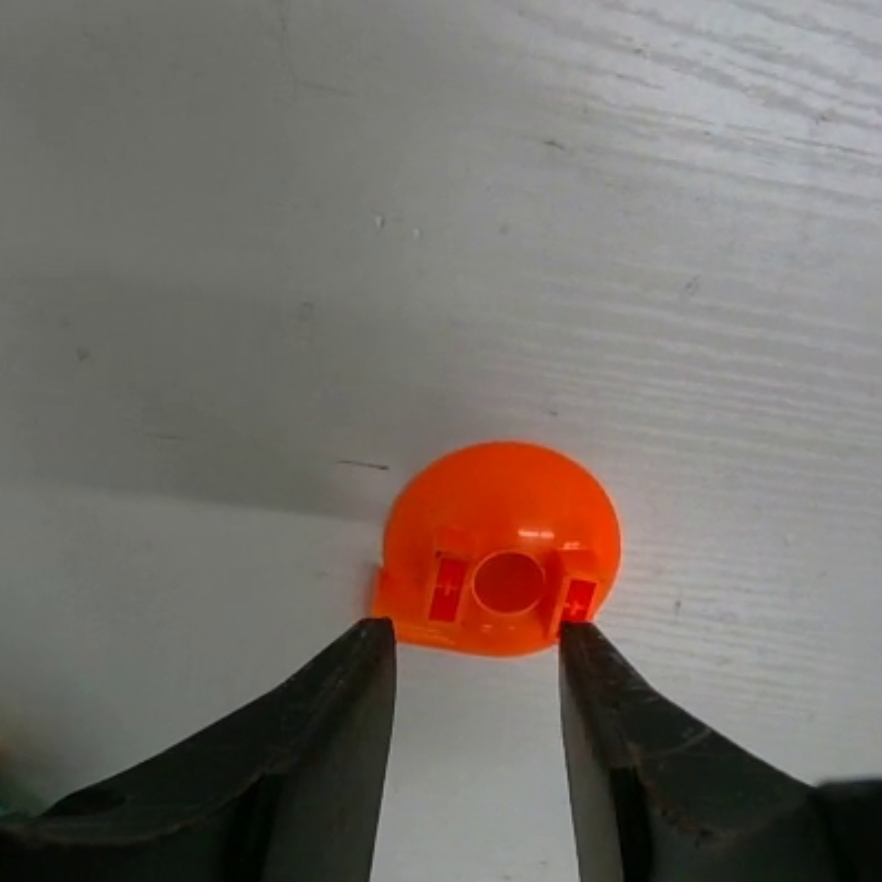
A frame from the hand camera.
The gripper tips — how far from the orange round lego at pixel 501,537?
Around 0.019 m.
